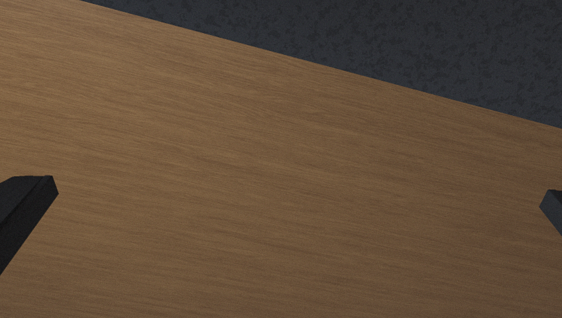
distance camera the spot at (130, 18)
About 73.3cm

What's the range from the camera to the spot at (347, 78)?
About 79.8cm

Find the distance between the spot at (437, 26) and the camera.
About 12.2cm

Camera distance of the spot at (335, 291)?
About 118.9cm

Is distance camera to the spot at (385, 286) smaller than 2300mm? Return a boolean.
True

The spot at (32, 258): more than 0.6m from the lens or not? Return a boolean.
True

